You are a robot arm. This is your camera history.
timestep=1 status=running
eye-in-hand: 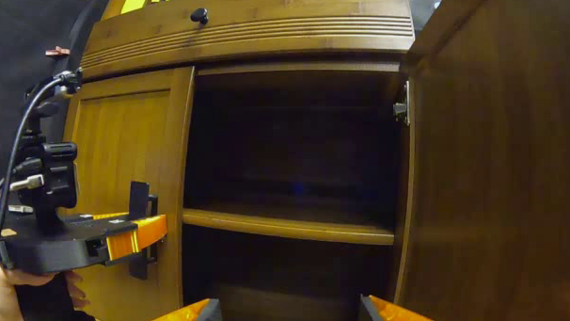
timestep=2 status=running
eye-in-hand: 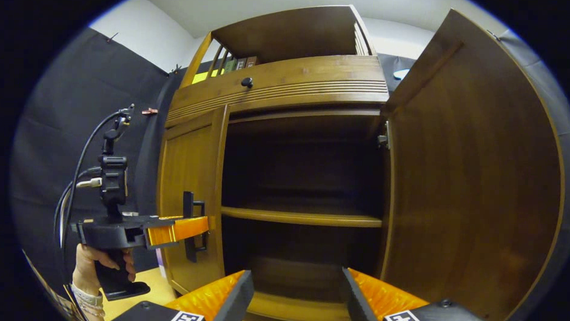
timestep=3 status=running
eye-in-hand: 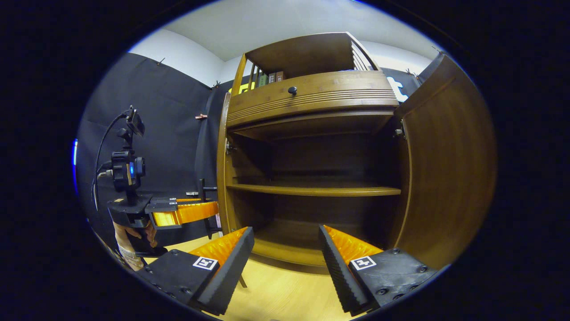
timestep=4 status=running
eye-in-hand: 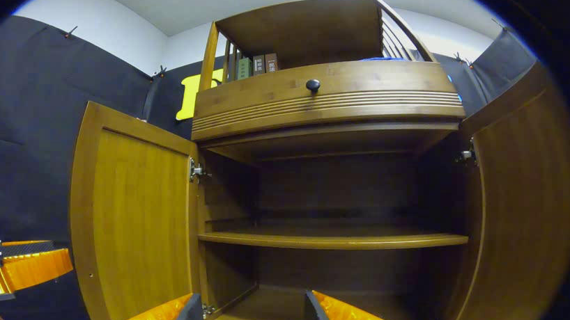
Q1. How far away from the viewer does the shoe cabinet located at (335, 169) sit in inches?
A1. 29.1 inches

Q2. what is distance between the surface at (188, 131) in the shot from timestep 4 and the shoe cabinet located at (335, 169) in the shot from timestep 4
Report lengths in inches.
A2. 29.0 inches

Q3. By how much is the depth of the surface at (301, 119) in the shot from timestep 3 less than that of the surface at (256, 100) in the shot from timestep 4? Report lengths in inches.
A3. 2.8 inches

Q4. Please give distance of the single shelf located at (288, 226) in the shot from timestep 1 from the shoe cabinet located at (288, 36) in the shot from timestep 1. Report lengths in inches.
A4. 10.8 inches

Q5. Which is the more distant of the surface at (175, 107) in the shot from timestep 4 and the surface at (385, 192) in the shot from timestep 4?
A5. the surface at (175, 107) in the shot from timestep 4

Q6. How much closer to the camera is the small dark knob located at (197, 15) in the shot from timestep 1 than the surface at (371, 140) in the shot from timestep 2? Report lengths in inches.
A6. 6.8 inches

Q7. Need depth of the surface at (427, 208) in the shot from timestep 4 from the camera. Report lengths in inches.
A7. 21.2 inches

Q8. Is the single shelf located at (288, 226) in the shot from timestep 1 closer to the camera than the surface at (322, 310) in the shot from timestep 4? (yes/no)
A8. no

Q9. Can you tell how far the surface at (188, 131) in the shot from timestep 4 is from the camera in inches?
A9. 40.7 inches

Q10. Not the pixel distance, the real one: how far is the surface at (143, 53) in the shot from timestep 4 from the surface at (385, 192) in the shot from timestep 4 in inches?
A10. 77.0 inches

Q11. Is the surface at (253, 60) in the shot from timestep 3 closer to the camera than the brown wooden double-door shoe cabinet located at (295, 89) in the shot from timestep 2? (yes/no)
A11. no

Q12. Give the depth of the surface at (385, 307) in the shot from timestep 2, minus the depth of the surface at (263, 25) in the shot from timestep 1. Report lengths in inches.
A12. -12.4 inches

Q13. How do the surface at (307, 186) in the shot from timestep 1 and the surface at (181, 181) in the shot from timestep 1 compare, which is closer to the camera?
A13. the surface at (181, 181) in the shot from timestep 1

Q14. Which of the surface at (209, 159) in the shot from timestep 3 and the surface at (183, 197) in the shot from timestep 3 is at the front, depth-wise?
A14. the surface at (183, 197) in the shot from timestep 3

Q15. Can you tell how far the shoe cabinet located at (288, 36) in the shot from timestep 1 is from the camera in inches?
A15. 14.5 inches

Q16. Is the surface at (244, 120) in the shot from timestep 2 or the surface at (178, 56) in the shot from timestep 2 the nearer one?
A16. the surface at (244, 120) in the shot from timestep 2

